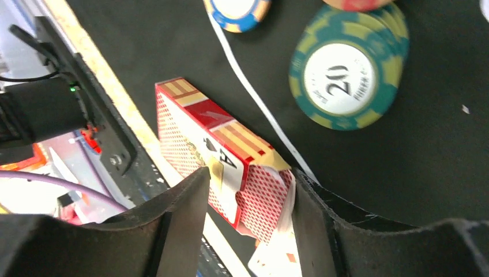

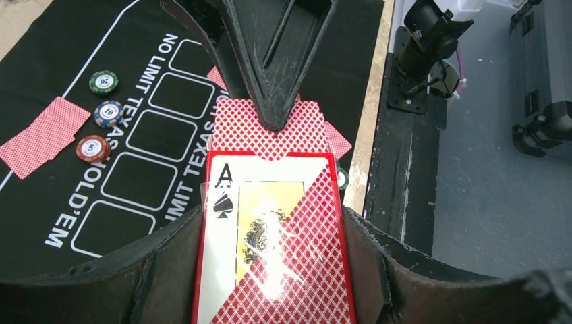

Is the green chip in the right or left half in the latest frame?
Left
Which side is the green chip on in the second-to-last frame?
Right
